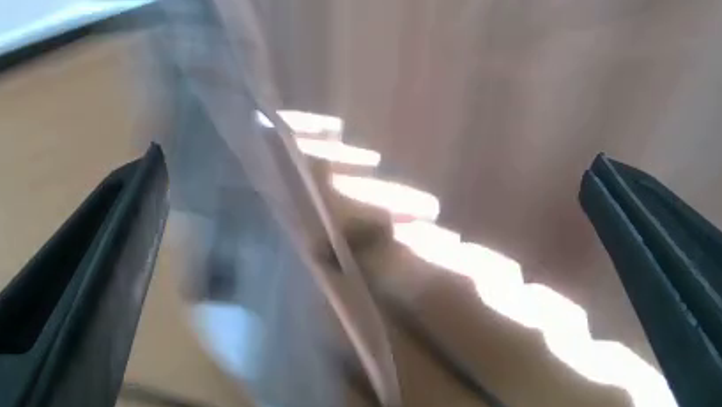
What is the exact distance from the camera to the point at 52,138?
1.621 m

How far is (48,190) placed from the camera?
150.0 cm

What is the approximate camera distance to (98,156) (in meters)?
1.569

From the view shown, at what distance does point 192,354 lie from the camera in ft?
3.799

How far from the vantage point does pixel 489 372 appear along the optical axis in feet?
3.675

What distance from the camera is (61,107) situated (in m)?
1.710

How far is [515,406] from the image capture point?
1.082m

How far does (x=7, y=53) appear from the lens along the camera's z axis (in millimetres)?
1857
